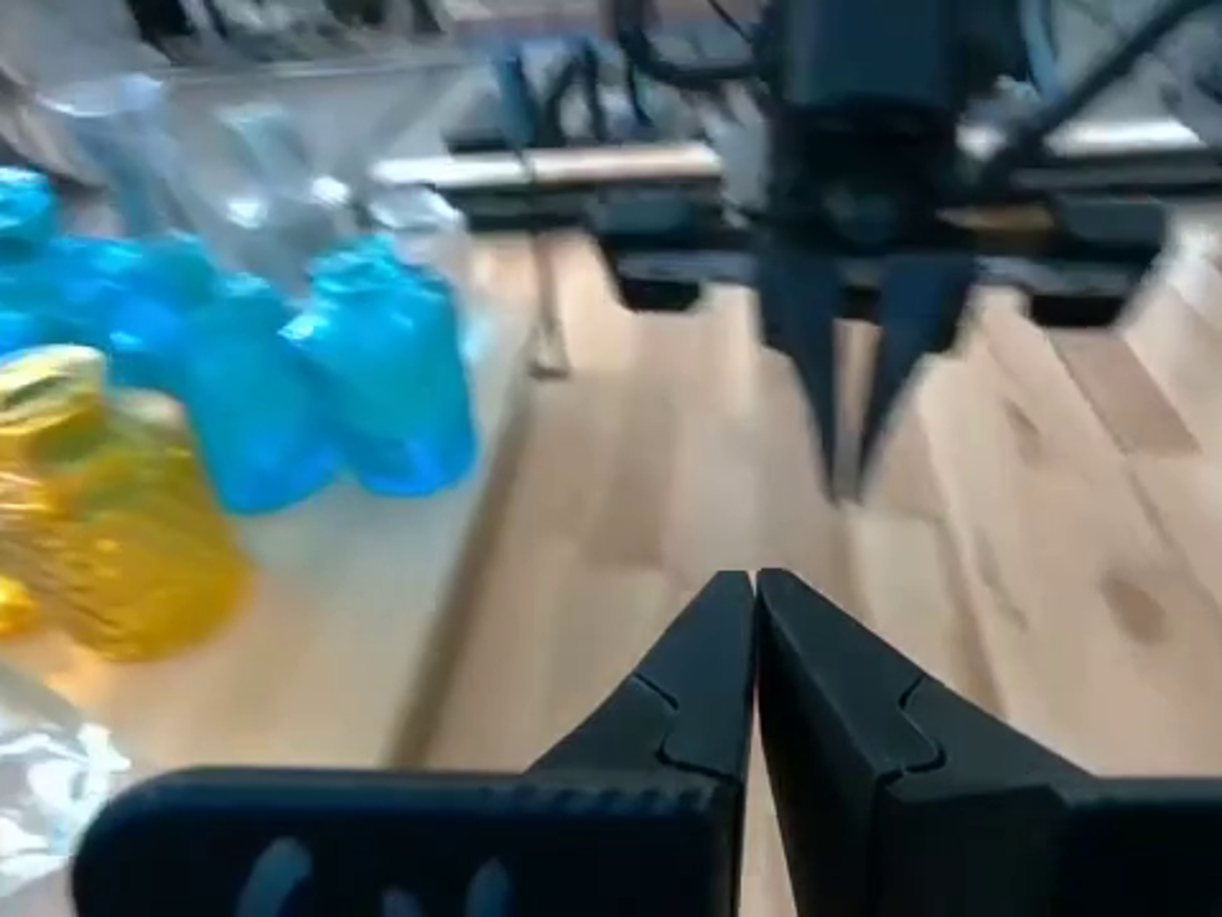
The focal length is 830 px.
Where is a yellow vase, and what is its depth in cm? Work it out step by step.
Position in the image: (82, 500)
Opposite edges: (9, 571), (165, 426)
Span in the image = sqrt((165 - 9)^2 + (571 - 426)^2) = 213 px
Physical span: about 6.7 cm
Depth = focal length * physical span / span in the image = 830 * 6.7 / 213 = 26.1 cm
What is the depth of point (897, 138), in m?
0.26
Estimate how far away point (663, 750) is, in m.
0.06
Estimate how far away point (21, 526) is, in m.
0.26
